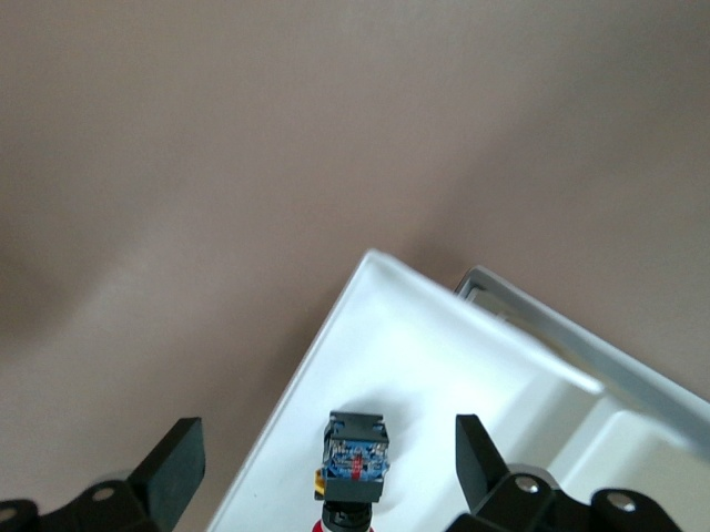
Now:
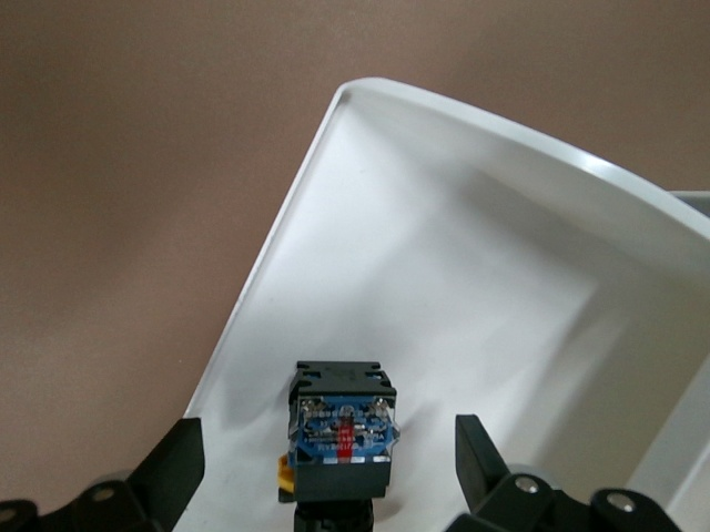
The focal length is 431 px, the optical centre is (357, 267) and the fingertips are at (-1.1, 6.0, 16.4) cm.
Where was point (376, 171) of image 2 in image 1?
[387, 303]
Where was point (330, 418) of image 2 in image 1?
[348, 453]
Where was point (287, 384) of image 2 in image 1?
[323, 426]
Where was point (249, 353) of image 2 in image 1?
[302, 406]
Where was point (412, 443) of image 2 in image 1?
[397, 470]
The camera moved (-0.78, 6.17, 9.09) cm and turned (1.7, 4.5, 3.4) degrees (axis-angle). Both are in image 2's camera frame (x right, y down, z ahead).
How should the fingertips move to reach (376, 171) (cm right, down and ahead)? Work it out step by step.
Match in image 1: (387, 303)
Lens distortion: small
Without the rotation = (387, 303) rotated by (-1.7, -4.5, -3.4) degrees = (356, 315)
Shift in y = 315 - 171 = 144 px
Pixels from centre = 315 - 267 = 48 px
Depth = (focal length * move down - pixels from centre * move ahead) / shift = (431 * 6.17 - 48 * 9.09) / 144 = (2659.27 - 436.32) / 144 = 2222.95 / 144 = 15.4 cm
Right of the camera = (x - centre x) * depth / focal length = (376 - 357) * 15.4 / 431 = 0.7 cm
Down from the camera = (y - centre y) * depth / focal length = (171 - 267) * 15.4 / 431 = -3.4 cm
Offset = (right, down, depth) - fingertips = (0.7, -3.4, 15.4) - (-1.1, 6.0, 16.4) = (1.8, -9.4, -1.0) cm
Is that point where the fingertips would close? no
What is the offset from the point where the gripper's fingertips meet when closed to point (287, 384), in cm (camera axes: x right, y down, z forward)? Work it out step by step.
Match in image 1: (323, 426)
Lens distortion: small
Without the rotation = (323, 426) rotated by (-1.7, -4.5, -3.4) degrees = (298, 445)
Shift in y = 445 - 384 = 61 px
Pixels from centre = 445 - 267 = 178 px
Depth = (focal length * move down - pixels from centre * move ahead) / shift = (431 * 6.17 - 178 * 9.09) / 61 = (2659.27 - 1618.02) / 61 = 1041.25 / 61 = 17.1 cm
Right of the camera = (x - centre x) * depth / focal length = (287 - 357) * 17.1 / 431 = -2.8 cm
Down from the camera = (y - centre y) * depth / focal length = (384 - 267) * 17.1 / 431 = 4.6 cm
Offset = (right, down, depth) - fingertips = (-2.8, 4.6, 17.1) - (-1.1, 6.0, 16.4) = (-1.7, -1.4, 0.7) cm
Is that point where the fingertips would close? maybe
